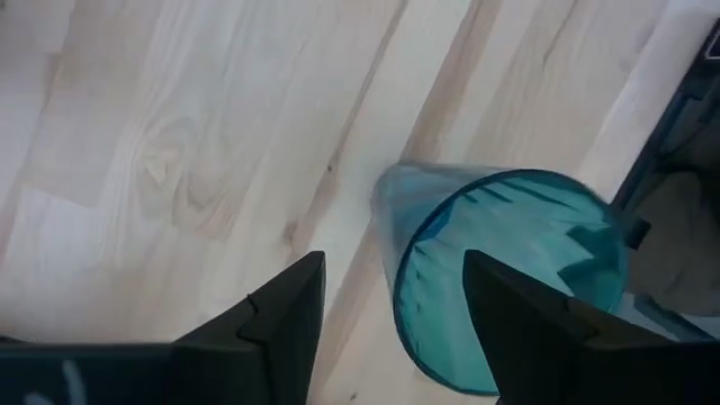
**How far from the camera would you say the surface at [43, 282] is?
[1] 0.264 metres
[2] 0.157 metres
[3] 0.093 metres**
1

**Need depth of the surface at [131, 168] from the camera.
[1] 0.555 metres
[2] 0.255 metres**
2

**Could you check if the surface at [345, 360] is closer to the camera than 0.2 metres?
[1] Yes
[2] No**
2

**Compute the norm of the vector from the surface at [43, 282] to the surface at [131, 168].
[1] 0.330 metres
[2] 0.109 metres
[3] 0.063 metres
[4] 0.190 metres**
2

**What's the spatial distance between the surface at [483, 341] and the surface at [525, 350]?
[1] 0.036 metres
[2] 0.021 metres**
2

**depth check: the surface at [594, 20] vs the surface at [84, 60], which is farther
[1] the surface at [594, 20]
[2] the surface at [84, 60]**
1

**What's the camera depth reading for the surface at [483, 341]?
[1] 0.040 metres
[2] 0.093 metres
[3] 0.061 metres**
2

**In this picture, how far from the camera is the surface at [525, 350]?
[1] 0.047 metres
[2] 0.073 metres
[3] 0.031 metres
[4] 0.114 metres**
2

